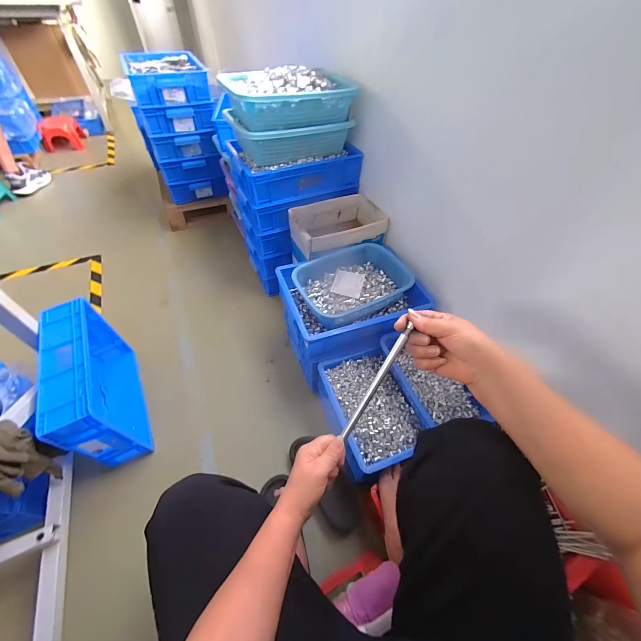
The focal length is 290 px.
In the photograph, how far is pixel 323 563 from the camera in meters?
0.713

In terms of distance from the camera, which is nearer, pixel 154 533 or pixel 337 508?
pixel 154 533

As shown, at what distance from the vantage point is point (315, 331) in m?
0.844

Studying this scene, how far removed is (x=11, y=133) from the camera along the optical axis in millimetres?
1663

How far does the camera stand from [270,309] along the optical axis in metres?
1.233

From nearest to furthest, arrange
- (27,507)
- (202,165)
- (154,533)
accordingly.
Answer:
1. (154,533)
2. (27,507)
3. (202,165)

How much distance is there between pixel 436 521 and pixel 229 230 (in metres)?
1.616

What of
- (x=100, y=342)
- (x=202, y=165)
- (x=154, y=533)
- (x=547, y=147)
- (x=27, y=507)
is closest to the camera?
(x=154, y=533)

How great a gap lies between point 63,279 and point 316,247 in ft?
3.739

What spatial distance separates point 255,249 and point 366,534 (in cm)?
101.6

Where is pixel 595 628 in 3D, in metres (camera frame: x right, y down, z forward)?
(0.564, 0.632, 0.594)

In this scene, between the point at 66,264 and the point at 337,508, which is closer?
the point at 337,508

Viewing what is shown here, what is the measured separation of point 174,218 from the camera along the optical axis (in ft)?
5.001

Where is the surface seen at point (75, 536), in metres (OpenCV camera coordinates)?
(-0.612, 0.540, 0.724)

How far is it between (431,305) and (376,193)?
48.6 centimetres

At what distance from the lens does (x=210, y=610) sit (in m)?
0.321

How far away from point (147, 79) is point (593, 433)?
1.637m

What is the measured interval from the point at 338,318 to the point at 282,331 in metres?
0.394

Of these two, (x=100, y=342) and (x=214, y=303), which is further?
(x=214, y=303)

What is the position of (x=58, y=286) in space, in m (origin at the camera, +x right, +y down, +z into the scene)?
(-1.102, -0.145, 1.216)

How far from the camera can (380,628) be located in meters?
0.443

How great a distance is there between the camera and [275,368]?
3.511 ft

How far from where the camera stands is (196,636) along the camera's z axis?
30.4 centimetres
